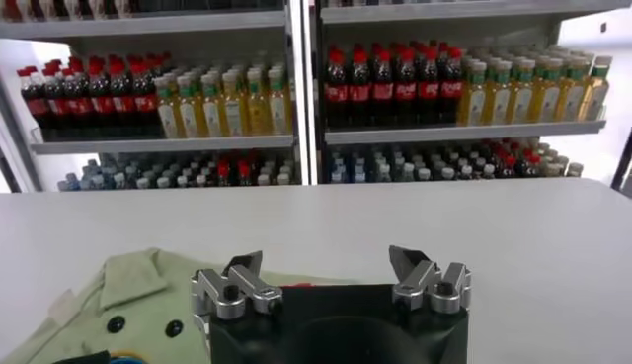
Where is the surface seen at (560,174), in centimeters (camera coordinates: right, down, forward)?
(81.5, -4.1, 110.1)

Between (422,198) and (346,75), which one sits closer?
(422,198)

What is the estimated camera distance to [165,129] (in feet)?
3.515

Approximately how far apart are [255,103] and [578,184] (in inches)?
33.45

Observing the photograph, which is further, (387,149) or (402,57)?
(387,149)

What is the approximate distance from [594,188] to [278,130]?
80.9 centimetres

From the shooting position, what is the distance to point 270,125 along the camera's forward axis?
3.502ft

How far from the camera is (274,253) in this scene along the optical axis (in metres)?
0.388

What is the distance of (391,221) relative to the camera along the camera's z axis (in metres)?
0.442

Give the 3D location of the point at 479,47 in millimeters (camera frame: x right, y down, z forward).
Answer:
(615, -533, 1254)

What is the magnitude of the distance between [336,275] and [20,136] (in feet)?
7.153

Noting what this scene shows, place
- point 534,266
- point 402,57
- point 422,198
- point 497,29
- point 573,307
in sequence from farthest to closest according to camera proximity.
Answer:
1. point 497,29
2. point 402,57
3. point 422,198
4. point 534,266
5. point 573,307

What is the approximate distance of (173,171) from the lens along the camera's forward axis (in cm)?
122.6

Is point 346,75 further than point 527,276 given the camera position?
Yes

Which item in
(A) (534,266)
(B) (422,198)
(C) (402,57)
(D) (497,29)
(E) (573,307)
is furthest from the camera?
(D) (497,29)

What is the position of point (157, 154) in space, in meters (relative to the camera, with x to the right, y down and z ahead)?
(-0.656, -0.128, 1.316)

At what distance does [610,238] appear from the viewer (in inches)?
15.38

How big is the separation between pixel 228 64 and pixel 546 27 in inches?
48.02

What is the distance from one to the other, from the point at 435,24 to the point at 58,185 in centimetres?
150.6

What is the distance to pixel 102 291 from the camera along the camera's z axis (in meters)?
0.295

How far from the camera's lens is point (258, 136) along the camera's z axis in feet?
3.460

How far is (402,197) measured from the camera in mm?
498

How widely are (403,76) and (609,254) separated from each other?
758 millimetres
